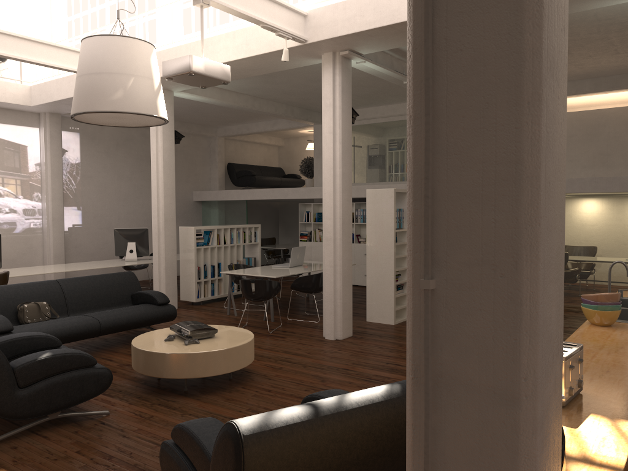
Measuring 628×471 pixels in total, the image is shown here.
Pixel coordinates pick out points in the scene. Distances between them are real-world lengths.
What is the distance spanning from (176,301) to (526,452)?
38.4ft

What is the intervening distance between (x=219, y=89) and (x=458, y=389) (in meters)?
12.9

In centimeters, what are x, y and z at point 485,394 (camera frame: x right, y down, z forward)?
(51, 47, 160)

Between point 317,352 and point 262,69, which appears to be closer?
point 317,352

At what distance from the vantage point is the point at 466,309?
5.34 ft

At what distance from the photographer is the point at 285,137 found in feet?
74.5

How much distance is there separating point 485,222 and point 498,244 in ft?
0.24

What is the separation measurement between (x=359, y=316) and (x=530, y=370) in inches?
404

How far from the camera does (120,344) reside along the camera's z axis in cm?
935

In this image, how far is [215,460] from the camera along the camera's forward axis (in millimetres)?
3144

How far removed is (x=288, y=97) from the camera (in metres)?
14.7

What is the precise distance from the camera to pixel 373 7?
8062mm

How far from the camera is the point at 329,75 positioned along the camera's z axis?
369 inches

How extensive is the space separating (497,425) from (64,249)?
620 inches

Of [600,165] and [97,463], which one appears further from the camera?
[600,165]

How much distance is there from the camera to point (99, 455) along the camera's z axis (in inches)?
201

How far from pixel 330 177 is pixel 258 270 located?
3525 millimetres

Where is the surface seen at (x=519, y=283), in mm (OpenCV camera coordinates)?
(579, 134, 1535)

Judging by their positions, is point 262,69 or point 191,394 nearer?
point 191,394

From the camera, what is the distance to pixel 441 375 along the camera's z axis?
1.68 meters

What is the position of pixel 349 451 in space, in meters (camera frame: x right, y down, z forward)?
(0.21, 1.31, 3.30)

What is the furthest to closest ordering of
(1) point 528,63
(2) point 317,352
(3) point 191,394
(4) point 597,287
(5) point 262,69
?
(4) point 597,287 → (5) point 262,69 → (2) point 317,352 → (3) point 191,394 → (1) point 528,63

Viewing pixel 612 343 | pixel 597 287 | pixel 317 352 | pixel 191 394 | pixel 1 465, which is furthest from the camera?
pixel 597 287
